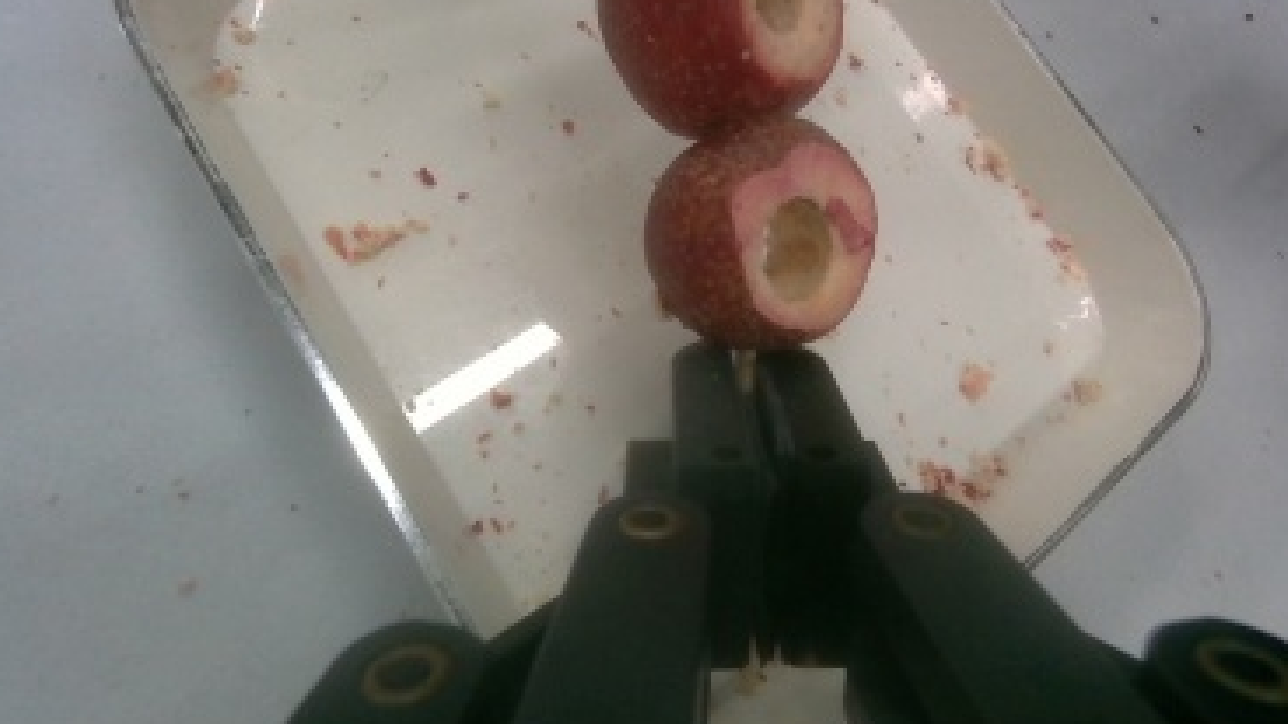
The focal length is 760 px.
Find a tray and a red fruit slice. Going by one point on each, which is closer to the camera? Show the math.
Tray: pixel (428, 148), depth: about 12.0 cm
Red fruit slice: pixel (764, 218), depth: about 7.2 cm
Comparison: 7.2 < 12.0
Closer: red fruit slice
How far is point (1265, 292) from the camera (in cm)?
18.5
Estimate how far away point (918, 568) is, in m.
0.062
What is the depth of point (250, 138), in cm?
11.1
